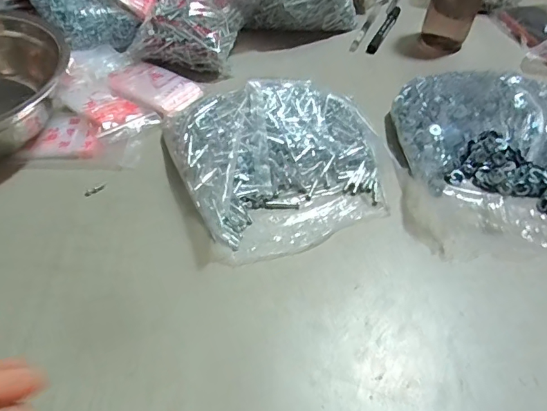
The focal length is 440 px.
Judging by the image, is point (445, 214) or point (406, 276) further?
point (445, 214)

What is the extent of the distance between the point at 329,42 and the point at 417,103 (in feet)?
0.741

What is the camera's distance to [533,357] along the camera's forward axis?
0.351 metres

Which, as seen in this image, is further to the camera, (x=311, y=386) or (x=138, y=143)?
(x=138, y=143)

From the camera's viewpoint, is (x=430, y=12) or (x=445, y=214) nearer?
(x=445, y=214)

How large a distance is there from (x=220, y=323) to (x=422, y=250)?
198 mm

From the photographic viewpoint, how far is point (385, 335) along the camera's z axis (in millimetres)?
364

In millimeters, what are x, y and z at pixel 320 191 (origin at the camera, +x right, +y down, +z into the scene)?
(48, -14, 458)

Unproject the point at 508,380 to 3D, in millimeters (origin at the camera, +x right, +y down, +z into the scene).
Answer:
(178, 132, 337)

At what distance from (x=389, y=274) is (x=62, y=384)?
27.8cm

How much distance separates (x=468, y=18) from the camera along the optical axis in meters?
0.626

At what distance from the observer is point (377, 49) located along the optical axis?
0.644 meters

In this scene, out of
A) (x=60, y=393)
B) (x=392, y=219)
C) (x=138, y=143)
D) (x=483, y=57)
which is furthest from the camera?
(x=483, y=57)

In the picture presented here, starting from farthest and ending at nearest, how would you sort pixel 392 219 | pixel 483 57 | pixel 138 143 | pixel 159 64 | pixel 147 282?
pixel 483 57 → pixel 159 64 → pixel 138 143 → pixel 392 219 → pixel 147 282

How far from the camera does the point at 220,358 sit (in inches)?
13.44

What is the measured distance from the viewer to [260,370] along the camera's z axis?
0.342m

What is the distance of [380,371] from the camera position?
347mm

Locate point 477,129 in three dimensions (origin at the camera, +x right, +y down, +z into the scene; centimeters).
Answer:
(22.3, -8.3, 48.5)

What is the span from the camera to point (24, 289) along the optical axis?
1.227 feet

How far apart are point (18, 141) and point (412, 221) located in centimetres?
41.5

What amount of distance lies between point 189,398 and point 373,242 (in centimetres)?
21.1

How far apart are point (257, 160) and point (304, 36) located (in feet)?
1.034

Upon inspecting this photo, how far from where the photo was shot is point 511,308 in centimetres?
37.9
